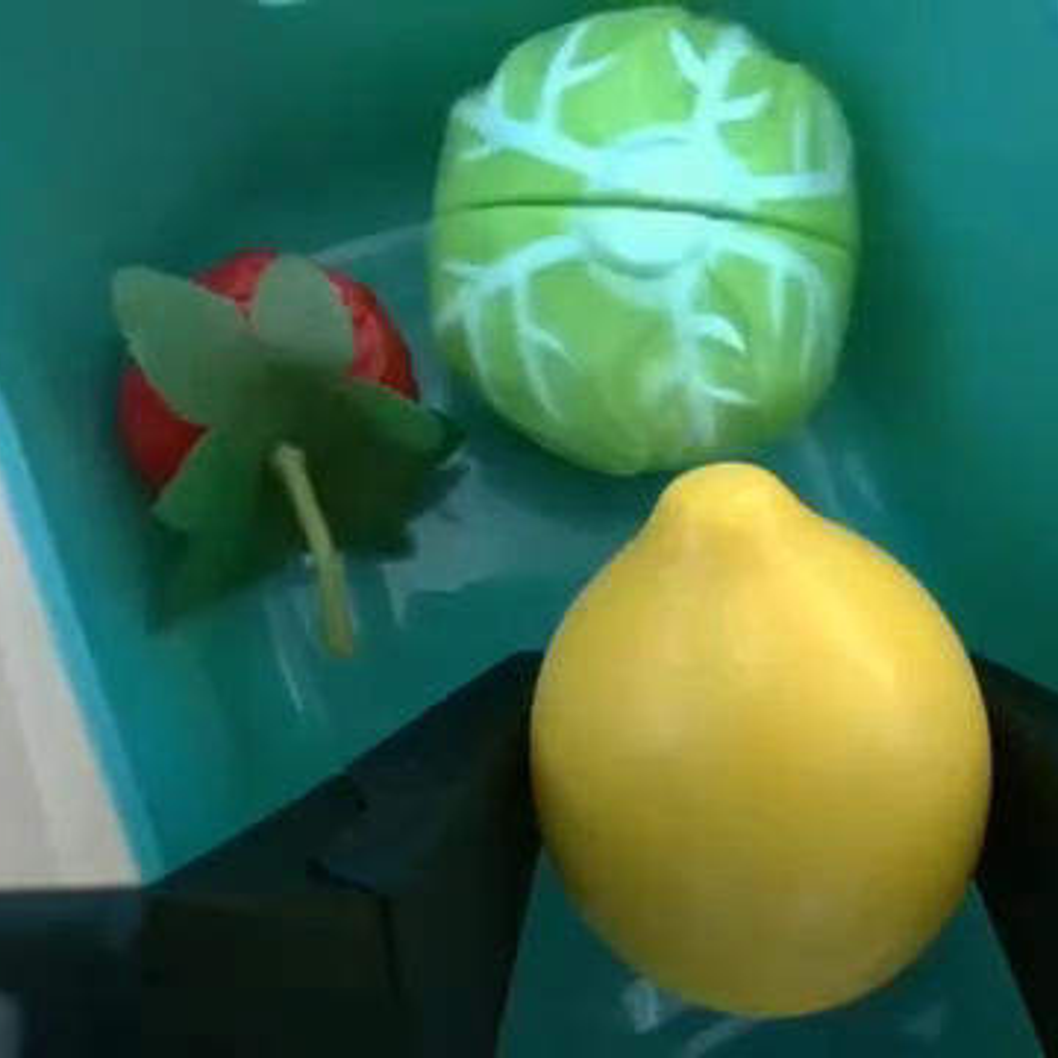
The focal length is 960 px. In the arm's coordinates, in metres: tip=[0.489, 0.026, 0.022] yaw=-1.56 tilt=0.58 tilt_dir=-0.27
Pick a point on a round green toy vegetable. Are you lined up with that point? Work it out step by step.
Round green toy vegetable: at (645, 236)
Going straight down, the gripper lands at: (754, 704)
Offset right in the picture ≈ -0.017 m
Offset up in the picture ≈ 0.044 m
Picture right, in the arm's axes = (cos(yaw), sin(yaw)) = (cos(-1.56), sin(-1.56)) = (0.011, -1.000)
Picture up, in the arm's axes = (-sin(yaw), cos(yaw)) = (1.000, 0.011)
Move = offset right × picture right + offset up × picture up = -0.017 × (0.011, -1.000) + 0.044 × (1.000, 0.011) = (0.044, 0.017) m
New position = tip + move = (0.489, 0.026) + (0.044, 0.017) = (0.533, 0.043) m
Distance to move = √(0.044² + 0.017²) = 0.047 m
Lined up (within 0.02 m)? 0.047 ≥ 0.02, so no
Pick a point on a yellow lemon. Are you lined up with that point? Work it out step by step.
Yellow lemon: at (762, 739)
Going straight down, the gripper lands at: (754, 704)
Offset right in the picture ≈ -0.007 m
Offset up in the picture ≈ -0.004 m
Picture right, in the arm's axes = (cos(yaw), sin(yaw)) = (cos(-1.56), sin(-1.56)) = (0.011, -1.000)
Picture up, in the arm's axes = (-sin(yaw), cos(yaw)) = (1.000, 0.011)
Move = offset right × picture right + offset up × picture up = -0.007 × (0.011, -1.000) + (-0.004) × (1.000, 0.011) = (-0.004, 0.007) m
New position = tip + move = (0.489, 0.026) + (-0.004, 0.007) = (0.485, 0.033) m
Distance to move = √((-0.004)² + 0.007²) = 0.008 m
Lined up (within 0.02 m)? 0.008 < 0.02, so yes
